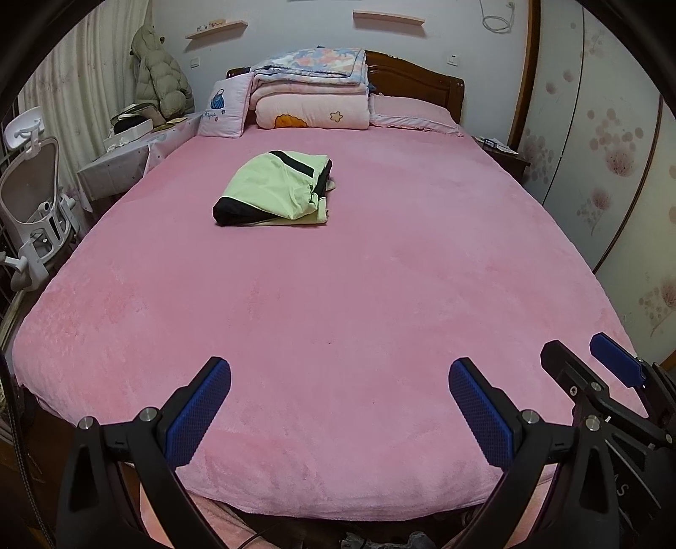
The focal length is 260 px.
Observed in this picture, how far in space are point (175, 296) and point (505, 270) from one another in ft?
2.167

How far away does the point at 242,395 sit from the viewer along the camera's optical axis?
296 mm

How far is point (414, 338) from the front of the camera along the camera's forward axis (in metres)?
0.369

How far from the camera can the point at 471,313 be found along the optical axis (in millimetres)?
403

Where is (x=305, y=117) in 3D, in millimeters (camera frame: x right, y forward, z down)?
(-162, 1136, -878)

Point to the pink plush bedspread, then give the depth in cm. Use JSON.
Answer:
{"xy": [358, 296], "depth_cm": 42.0}

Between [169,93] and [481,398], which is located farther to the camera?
[169,93]

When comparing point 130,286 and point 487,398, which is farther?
point 130,286

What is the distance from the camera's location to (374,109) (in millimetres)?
1340

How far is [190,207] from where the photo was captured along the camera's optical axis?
60.9cm

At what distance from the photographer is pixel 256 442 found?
0.256 m

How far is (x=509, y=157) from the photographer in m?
1.389

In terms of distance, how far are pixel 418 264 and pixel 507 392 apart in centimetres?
28.6

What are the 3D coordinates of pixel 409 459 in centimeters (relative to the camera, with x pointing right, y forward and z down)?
(8.5, 25.0, 20.3)

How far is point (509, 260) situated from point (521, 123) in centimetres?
198.7

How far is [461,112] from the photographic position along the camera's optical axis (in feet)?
4.806

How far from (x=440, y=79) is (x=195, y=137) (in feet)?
5.542

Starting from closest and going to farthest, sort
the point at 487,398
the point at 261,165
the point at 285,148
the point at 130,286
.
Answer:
1. the point at 487,398
2. the point at 130,286
3. the point at 261,165
4. the point at 285,148
